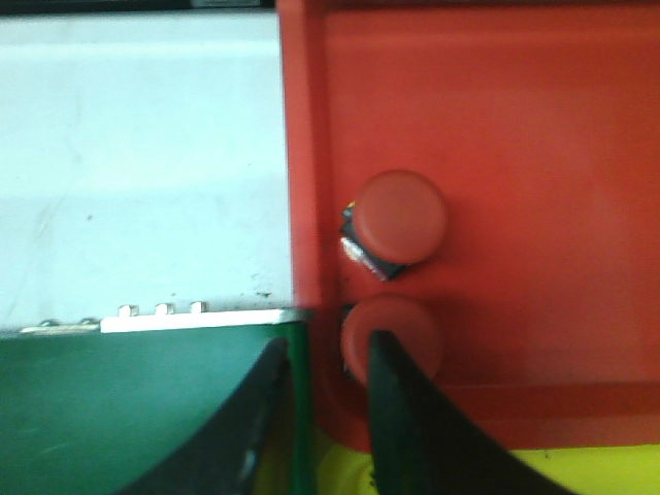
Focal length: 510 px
<question>the red button at (399, 211) how wide</question>
<answer>roughly 3.6 cm</answer>
<question>Can you tell how far the red tray at (523, 107) is from the camera?</question>
<answer>Looks like 28.6 cm.</answer>
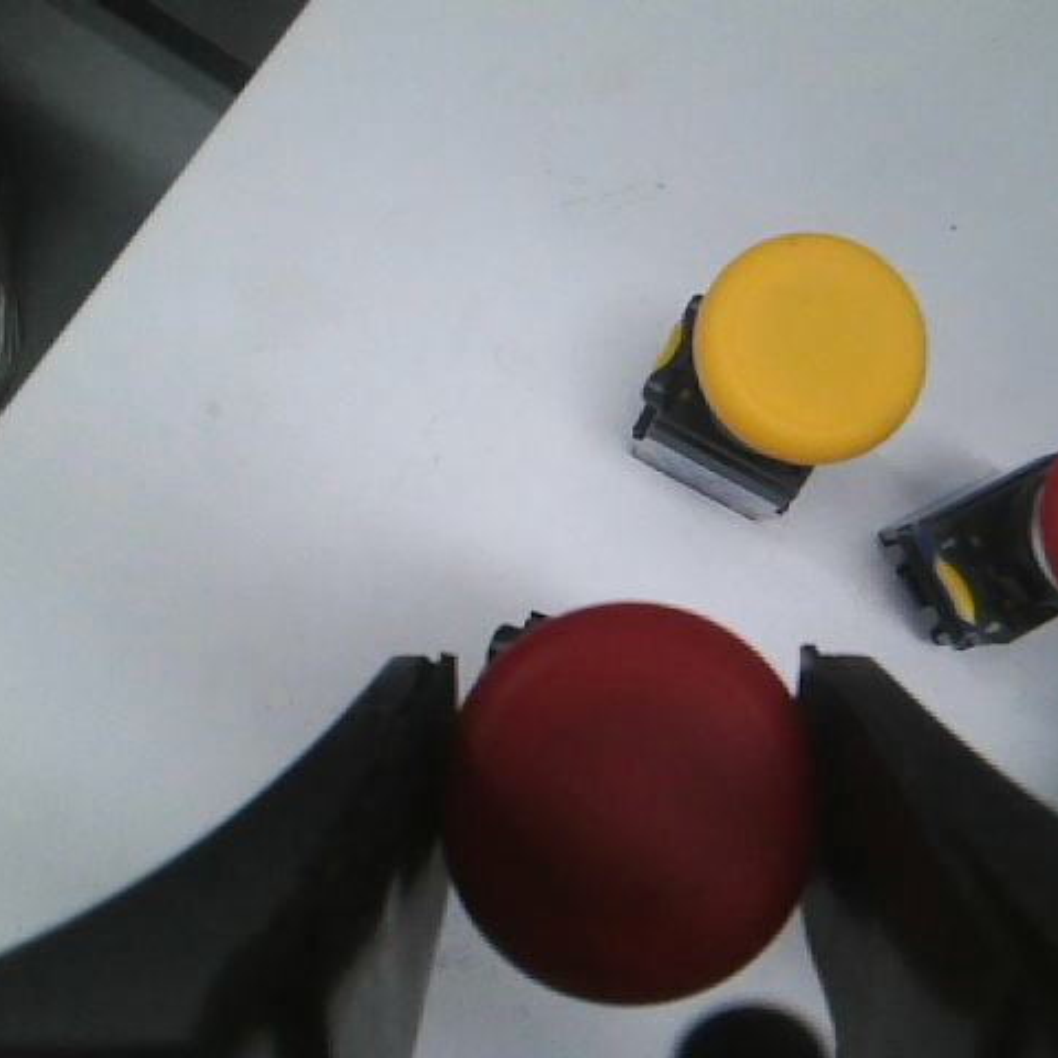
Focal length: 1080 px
<question>the yellow button at (810, 329) how wide</question>
<answer>roughly 3.7 cm</answer>
<question>Can you tell how far the yellow button at (810, 329) is from the camera?</question>
<answer>Looks like 17.4 cm.</answer>
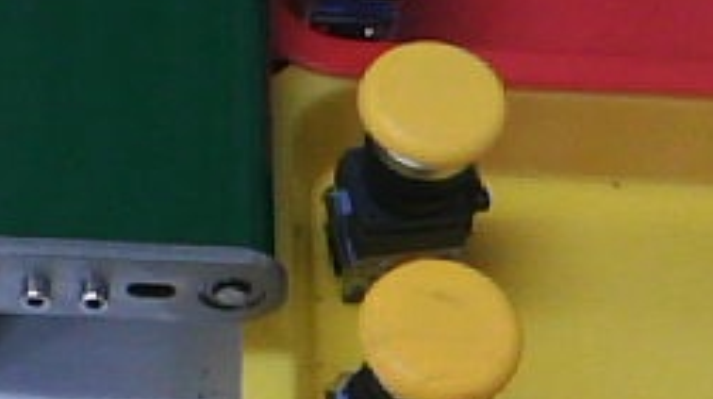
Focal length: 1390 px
<question>Can you tell how far the yellow button at (437, 329) is from the camera?</question>
<answer>Looks like 31.6 cm.</answer>
